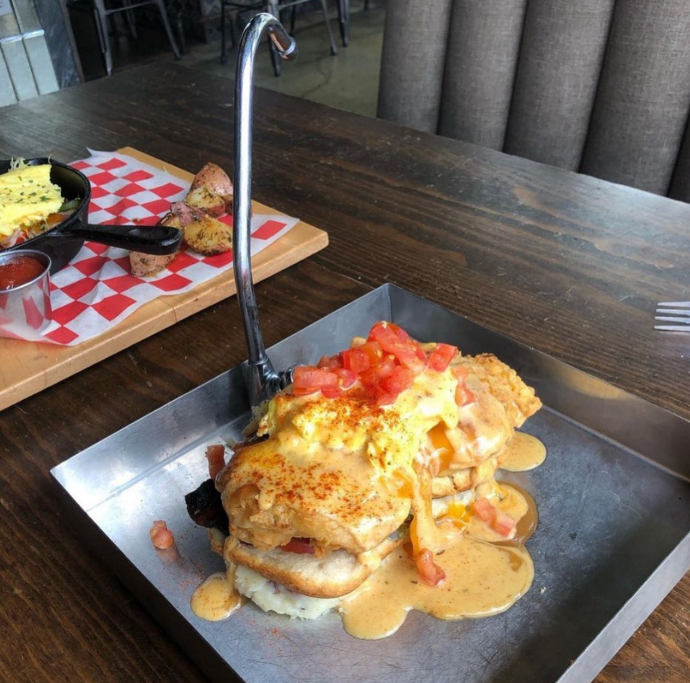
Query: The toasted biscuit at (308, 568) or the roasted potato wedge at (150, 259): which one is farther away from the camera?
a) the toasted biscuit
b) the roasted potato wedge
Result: b
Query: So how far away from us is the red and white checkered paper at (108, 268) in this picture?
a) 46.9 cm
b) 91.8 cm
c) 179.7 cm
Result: b
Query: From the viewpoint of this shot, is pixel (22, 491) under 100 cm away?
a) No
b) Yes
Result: b
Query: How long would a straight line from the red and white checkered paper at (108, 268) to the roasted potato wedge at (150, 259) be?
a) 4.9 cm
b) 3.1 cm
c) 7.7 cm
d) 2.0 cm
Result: a
